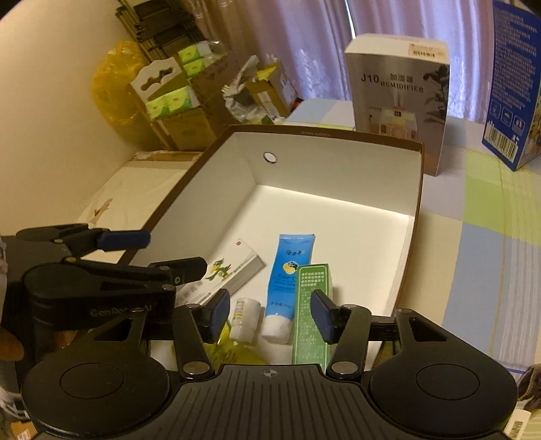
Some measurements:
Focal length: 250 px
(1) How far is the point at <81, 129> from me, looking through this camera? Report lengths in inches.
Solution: 40.3 in, roughly.
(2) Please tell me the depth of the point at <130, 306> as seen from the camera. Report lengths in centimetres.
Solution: The point at <130, 306> sits about 10.9 cm away.
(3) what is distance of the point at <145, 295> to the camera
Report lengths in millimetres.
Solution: I'd say 115 mm.
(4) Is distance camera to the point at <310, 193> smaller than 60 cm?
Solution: Yes.
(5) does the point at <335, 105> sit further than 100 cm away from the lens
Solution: No.
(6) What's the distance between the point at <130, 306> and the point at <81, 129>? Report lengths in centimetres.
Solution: approx 146.3 cm
